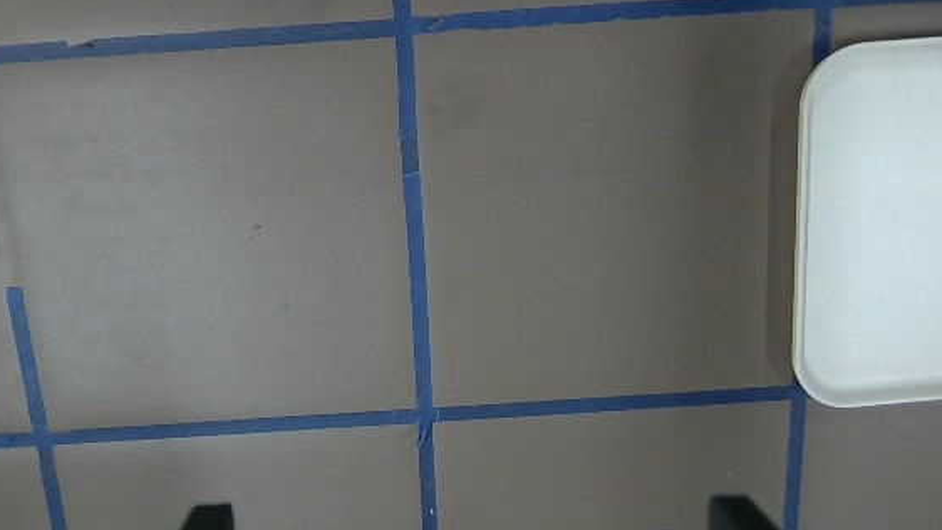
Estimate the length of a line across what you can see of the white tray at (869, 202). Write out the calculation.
Real size ≈ 22.4 cm
Edge pixels: (867, 44), (867, 403)
Size in the image = 403 - 44 = 359 px
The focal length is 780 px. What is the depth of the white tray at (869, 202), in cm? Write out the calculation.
Depth = focal length · real size / size in the image = 780 · 22.4 / 359 = 48.7 cm
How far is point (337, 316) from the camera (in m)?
0.482
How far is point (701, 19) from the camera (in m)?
0.441
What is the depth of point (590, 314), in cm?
48.3
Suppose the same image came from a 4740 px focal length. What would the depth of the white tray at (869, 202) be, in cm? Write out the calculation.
Depth = focal length · real size / size in the image = 4740 · 22.4 / 359 = 295.8 cm
